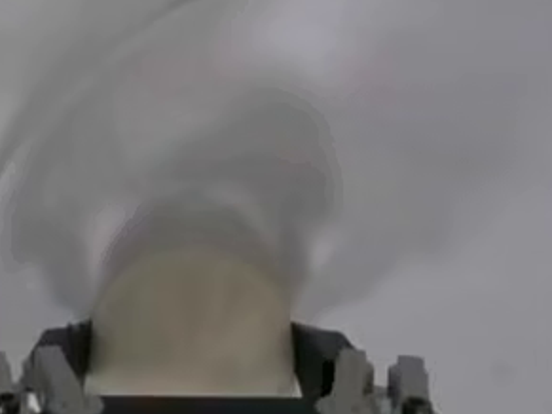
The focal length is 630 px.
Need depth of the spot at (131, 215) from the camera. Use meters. 0.227 meters
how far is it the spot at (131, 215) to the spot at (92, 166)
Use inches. 0.9 inches
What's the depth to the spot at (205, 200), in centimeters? 23.4 centimeters
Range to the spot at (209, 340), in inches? 9.0 inches
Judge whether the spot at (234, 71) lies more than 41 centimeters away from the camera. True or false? False
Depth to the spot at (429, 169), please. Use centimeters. 25.2 centimeters
